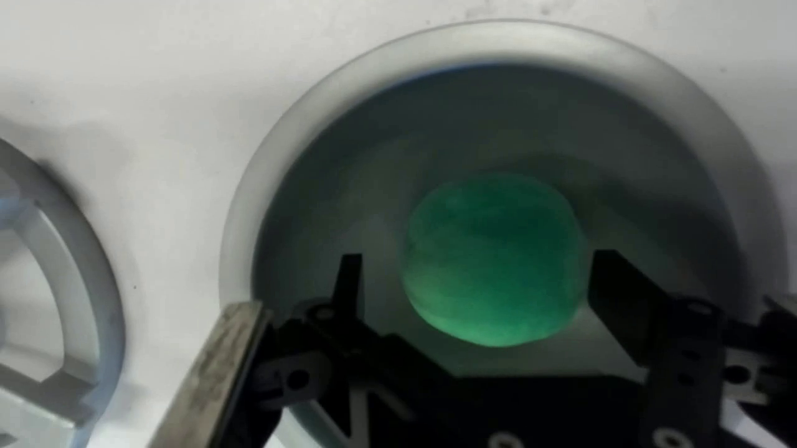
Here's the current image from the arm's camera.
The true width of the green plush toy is 0.057 m.
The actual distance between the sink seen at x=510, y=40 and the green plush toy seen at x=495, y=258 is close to 0.062 m.
